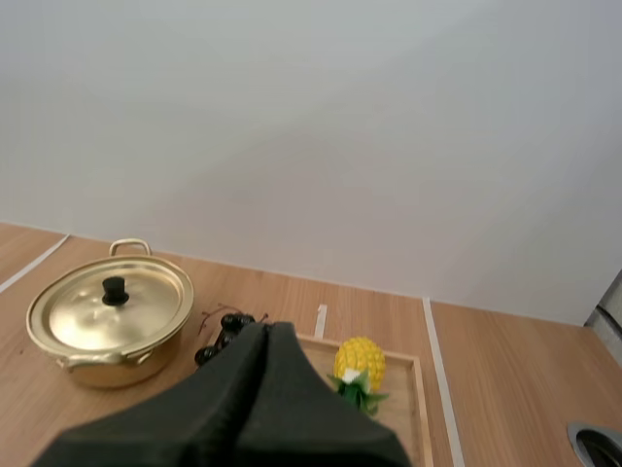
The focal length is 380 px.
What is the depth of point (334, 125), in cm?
49.2
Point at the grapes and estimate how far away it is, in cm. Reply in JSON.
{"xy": [223, 336], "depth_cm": 44.7}
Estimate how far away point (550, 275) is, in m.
0.565
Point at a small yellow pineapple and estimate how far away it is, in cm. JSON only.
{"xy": [359, 363], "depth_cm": 40.1}
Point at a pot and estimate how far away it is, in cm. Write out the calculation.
Position in the image: (110, 314)
Edge pixels: (62, 366), (174, 264)
Size in the image = sqrt((174 - 62)**2 + (366 - 264)**2) = 151 px
Actual size ~ 16.7 cm
Distance from the camera = focal length * actual size / size in the image = 380 * 16.7 / 151 = 42.0 cm
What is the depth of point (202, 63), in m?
0.472
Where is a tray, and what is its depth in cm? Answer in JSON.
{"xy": [403, 401], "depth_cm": 43.2}
